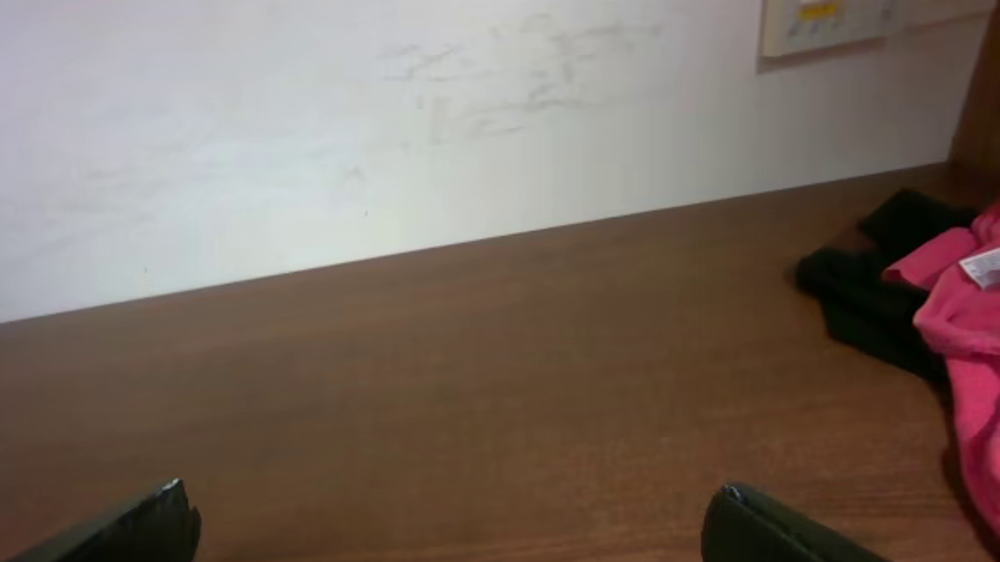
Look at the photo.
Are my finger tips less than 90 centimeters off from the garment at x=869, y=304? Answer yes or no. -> yes
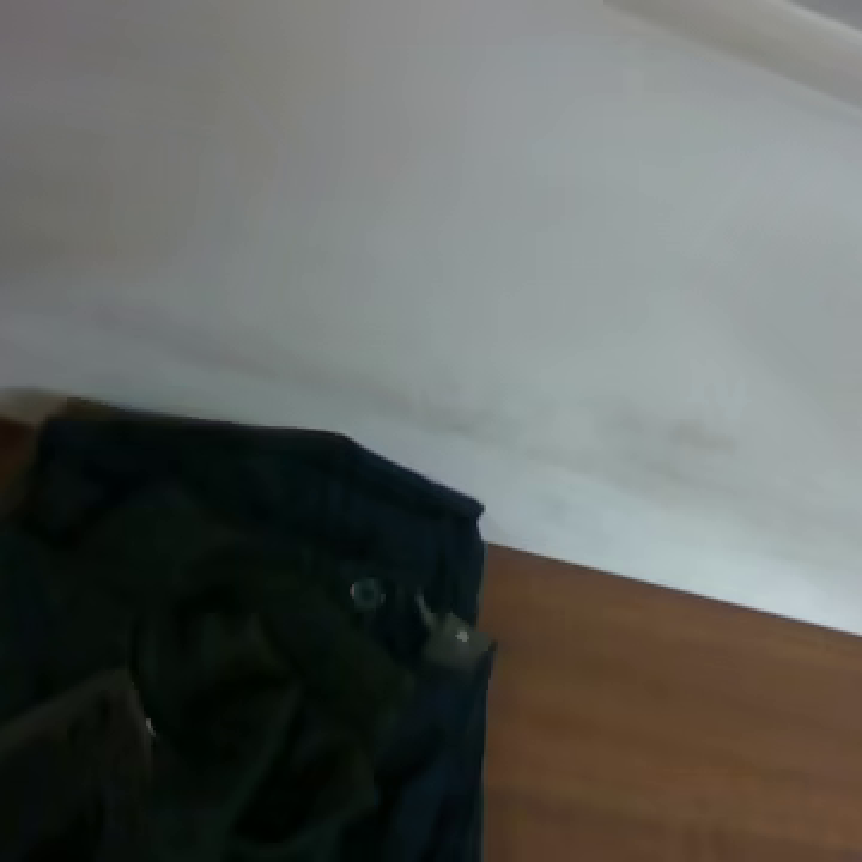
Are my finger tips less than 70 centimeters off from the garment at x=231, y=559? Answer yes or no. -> yes
